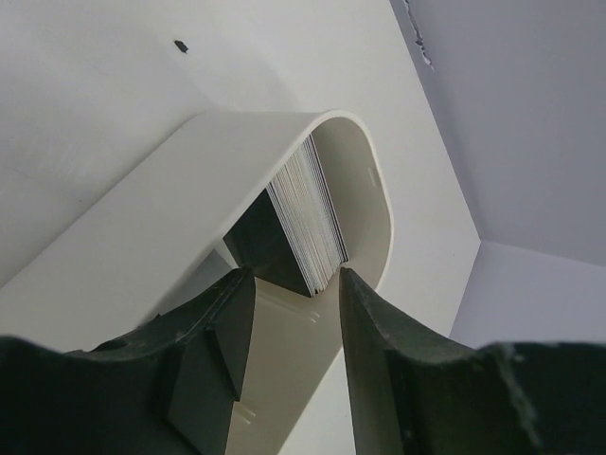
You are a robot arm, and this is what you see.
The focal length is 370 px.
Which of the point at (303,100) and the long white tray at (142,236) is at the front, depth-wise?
The long white tray at (142,236).

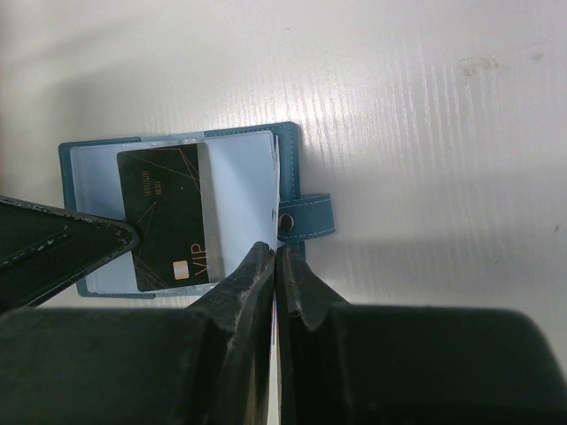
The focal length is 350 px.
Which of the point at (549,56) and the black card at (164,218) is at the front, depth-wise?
The point at (549,56).

